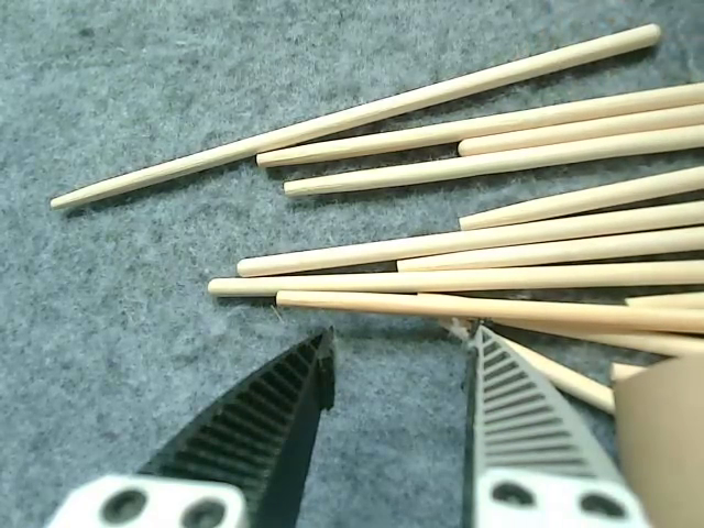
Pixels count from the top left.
1. Camera-to-chopstick near (462, 248) range? [m] Number only.
0.135
2. What depth does the camera see the spot at (153, 25) at? [m] Number only.
0.175
3. which of the spot at (370, 200) and the spot at (573, 484) does the camera see from farther away
spot at (370, 200)
